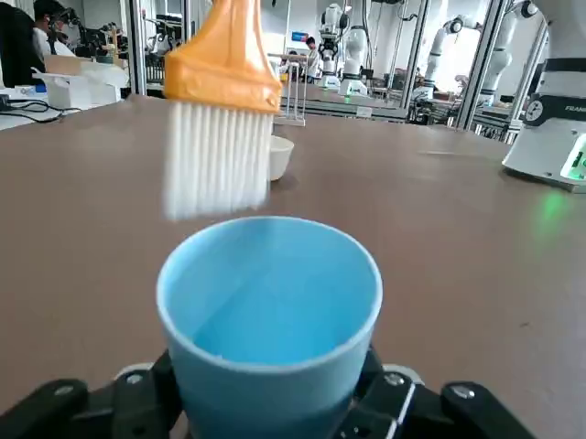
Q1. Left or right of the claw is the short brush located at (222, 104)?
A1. Left.

